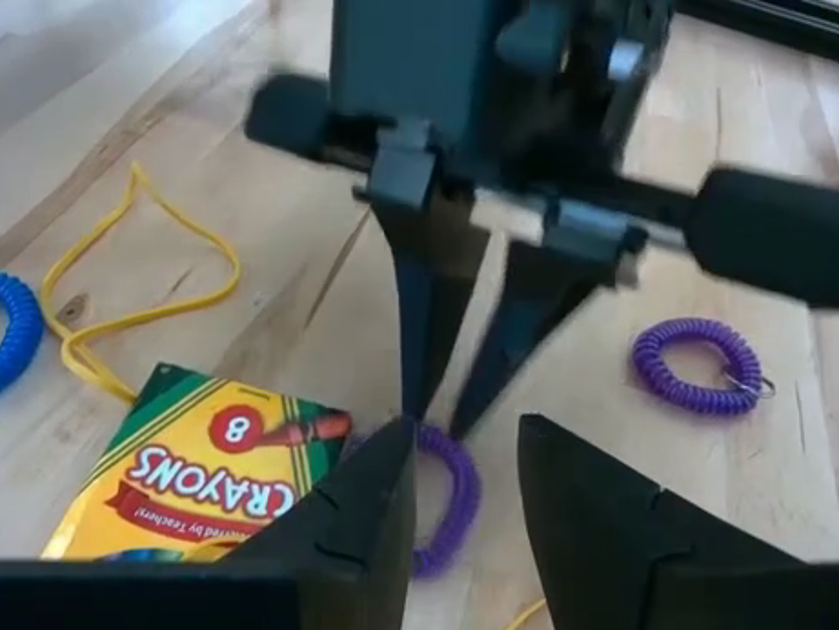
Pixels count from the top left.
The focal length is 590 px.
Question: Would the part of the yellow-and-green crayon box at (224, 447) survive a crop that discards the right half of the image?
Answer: yes

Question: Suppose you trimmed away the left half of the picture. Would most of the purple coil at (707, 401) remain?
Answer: yes

